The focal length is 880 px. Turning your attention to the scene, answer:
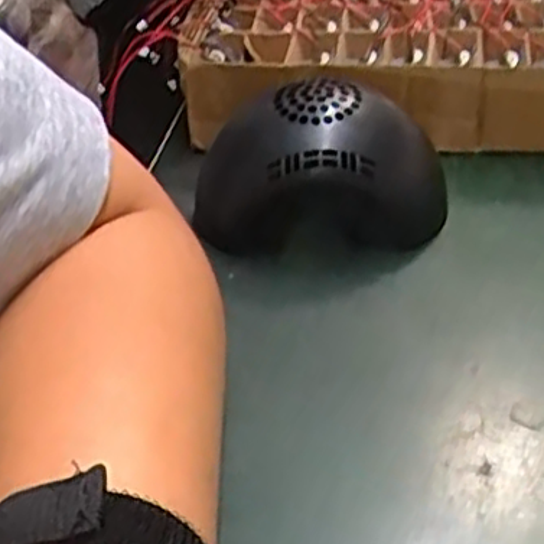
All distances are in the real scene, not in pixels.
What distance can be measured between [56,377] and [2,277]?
2.03 inches

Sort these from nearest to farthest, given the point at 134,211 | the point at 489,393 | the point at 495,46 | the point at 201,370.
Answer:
the point at 201,370
the point at 134,211
the point at 489,393
the point at 495,46

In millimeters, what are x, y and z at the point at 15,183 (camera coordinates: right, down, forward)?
(-80, -27, 280)

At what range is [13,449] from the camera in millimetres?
243

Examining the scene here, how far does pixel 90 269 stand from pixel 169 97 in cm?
41.2

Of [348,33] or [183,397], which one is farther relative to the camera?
[348,33]

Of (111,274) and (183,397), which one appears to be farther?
(111,274)

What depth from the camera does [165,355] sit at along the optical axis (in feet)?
0.88

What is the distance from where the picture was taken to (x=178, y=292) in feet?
0.98

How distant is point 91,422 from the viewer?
243 millimetres

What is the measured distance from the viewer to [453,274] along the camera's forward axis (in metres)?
0.42

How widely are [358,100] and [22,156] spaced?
0.20m

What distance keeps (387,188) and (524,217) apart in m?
0.08

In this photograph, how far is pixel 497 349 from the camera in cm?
38.6

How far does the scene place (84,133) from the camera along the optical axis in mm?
305

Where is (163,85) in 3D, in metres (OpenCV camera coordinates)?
(-0.082, -0.141, 0.681)

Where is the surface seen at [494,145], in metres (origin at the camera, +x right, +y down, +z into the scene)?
(0.130, -0.074, 0.513)

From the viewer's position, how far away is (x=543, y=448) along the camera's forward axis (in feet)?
1.07

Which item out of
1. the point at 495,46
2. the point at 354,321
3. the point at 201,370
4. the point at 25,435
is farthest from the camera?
the point at 495,46

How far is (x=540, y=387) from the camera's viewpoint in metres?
0.37

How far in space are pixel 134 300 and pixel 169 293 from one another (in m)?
0.01

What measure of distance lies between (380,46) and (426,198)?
0.13m
